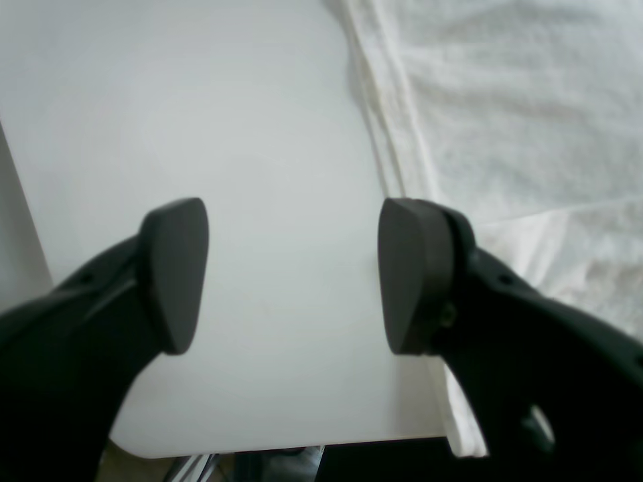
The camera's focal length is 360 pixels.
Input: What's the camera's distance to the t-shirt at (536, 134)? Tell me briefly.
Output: Roughly 8.2 inches from the viewpoint.
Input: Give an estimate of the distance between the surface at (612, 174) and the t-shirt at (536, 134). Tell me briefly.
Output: The distance is about 1.7 inches.
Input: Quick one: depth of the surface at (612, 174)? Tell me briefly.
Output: Depth: 8.0 inches.
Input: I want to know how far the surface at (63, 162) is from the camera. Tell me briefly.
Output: About 11.5 inches from the camera.
